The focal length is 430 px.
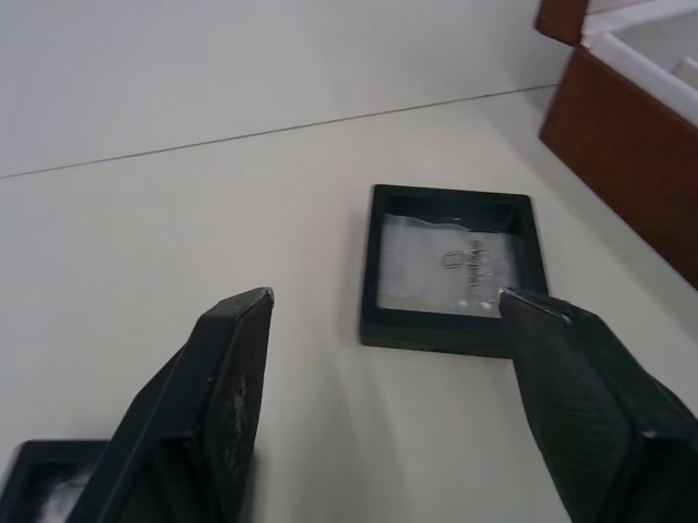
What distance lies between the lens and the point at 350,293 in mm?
177

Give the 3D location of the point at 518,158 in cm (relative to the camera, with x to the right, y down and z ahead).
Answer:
(9.2, -5.5, 23.3)

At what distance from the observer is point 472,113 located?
0.258m

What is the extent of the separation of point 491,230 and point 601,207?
0.208 ft

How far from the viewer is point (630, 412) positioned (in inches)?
2.26

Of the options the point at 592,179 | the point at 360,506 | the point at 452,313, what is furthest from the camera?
the point at 592,179

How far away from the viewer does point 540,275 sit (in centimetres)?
16.7

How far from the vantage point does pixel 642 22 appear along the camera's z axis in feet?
0.659

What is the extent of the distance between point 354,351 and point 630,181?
0.511 feet

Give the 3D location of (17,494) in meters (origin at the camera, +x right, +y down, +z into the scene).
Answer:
(-0.089, 0.063, 0.115)

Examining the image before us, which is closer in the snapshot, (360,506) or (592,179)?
(360,506)

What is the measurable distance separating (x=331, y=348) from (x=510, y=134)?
0.167m

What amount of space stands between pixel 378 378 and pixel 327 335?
0.026 metres

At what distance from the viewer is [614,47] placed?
0.203 metres

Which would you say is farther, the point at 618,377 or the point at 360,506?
the point at 360,506

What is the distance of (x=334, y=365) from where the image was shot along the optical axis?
159 mm

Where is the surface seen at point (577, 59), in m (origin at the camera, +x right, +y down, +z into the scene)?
(0.117, -0.103, 0.220)

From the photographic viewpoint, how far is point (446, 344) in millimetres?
157

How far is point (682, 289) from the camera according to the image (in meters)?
0.182

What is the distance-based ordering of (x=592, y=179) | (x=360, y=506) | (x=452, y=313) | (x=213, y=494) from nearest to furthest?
1. (x=213, y=494)
2. (x=360, y=506)
3. (x=452, y=313)
4. (x=592, y=179)

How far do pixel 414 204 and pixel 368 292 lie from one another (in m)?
0.052

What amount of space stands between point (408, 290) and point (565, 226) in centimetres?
8.6

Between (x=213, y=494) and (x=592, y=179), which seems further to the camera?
(x=592, y=179)
